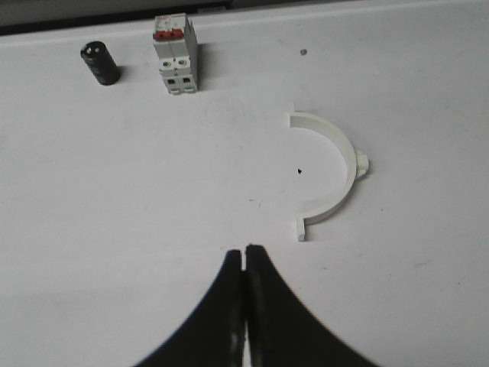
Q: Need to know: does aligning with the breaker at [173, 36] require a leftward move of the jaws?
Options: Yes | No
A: Yes
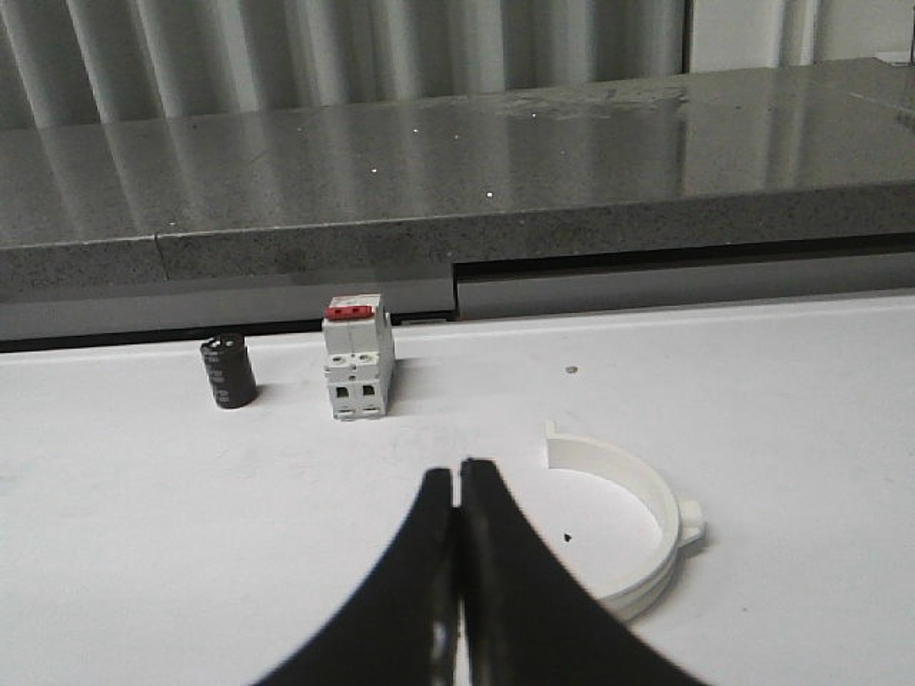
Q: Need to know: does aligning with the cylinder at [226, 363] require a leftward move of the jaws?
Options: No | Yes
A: Yes
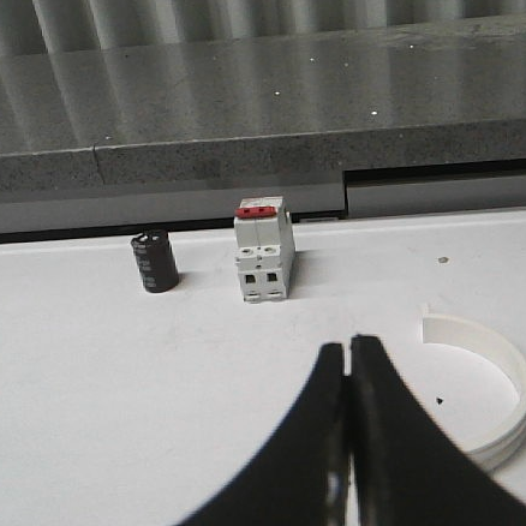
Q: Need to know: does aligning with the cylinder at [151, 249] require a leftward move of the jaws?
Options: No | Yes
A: Yes
